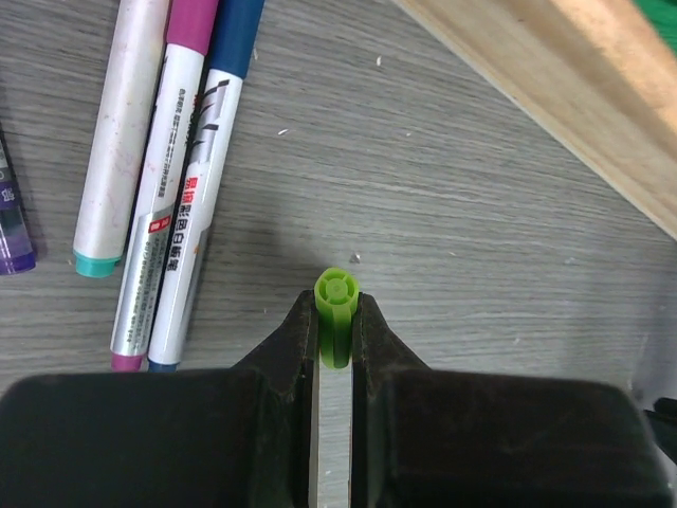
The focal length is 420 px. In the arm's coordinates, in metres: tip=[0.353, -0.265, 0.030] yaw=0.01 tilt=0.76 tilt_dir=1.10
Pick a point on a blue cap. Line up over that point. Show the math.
Blue cap: pixel (238, 16)
Where the gripper would land: (321, 293)
Offset right in the picture ≈ -0.030 m
Offset up in the picture ≈ 0.089 m
Picture right, in the arm's axes = (cos(yaw), sin(yaw)) = (cos(0.01), sin(0.01)) = (1.000, 0.010)
Picture up, in the arm's axes = (-sin(yaw), cos(yaw)) = (-0.010, 1.000)
Move = offset right × picture right + offset up × picture up = -0.030 × (1.000, 0.010) + 0.089 × (-0.010, 1.000) = (-0.031, 0.089) m
New position = tip + move = (0.353, -0.265) + (-0.031, 0.089) = (0.322, -0.176) m
Length of the move = √((-0.031)² + 0.089²) = 0.094 m
Lined up already (within 0.02 m)? 0.094 ≥ 0.02, so no
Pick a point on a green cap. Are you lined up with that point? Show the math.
Green cap: pixel (336, 288)
Where the gripper would land: (321, 293)
Offset right in the picture ≈ -0.011 m, ignoring height (the point only appears right of the landing spot because of the viewpoint)
Offset up in the picture ≈ 0.016 m
Picture right, in the arm's axes = (cos(yaw), sin(yaw)) = (cos(0.01), sin(0.01)) = (1.000, 0.010)
Picture up, in the arm's axes = (-sin(yaw), cos(yaw)) = (-0.010, 1.000)
Move = offset right × picture right + offset up × picture up = -0.011 × (1.000, 0.010) + 0.016 × (-0.010, 1.000) = (-0.011, 0.016) m
New position = tip + move = (0.353, -0.265) + (-0.011, 0.016) = (0.342, -0.249) m
Length of the move = √((-0.011)² + 0.016²) = 0.019 m
Lined up (within 0.02 m)? 0.019 < 0.02, so yes
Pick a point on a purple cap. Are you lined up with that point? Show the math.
Purple cap: pixel (188, 23)
Where the gripper would land: (321, 293)
Offset right in the picture ≈ -0.044 m
Offset up in the picture ≈ 0.085 m
Picture right, in the arm's axes = (cos(yaw), sin(yaw)) = (cos(0.01), sin(0.01)) = (1.000, 0.010)
Picture up, in the arm's axes = (-sin(yaw), cos(yaw)) = (-0.010, 1.000)
Move = offset right × picture right + offset up × picture up = -0.044 × (1.000, 0.010) + 0.085 × (-0.010, 1.000) = (-0.045, 0.085) m
New position = tip + move = (0.353, -0.265) + (-0.045, 0.085) = (0.308, -0.180) m
Length of the move = √((-0.045)² + 0.085²) = 0.096 m
Lined up (within 0.02 m)? 0.096 ≥ 0.02, so no
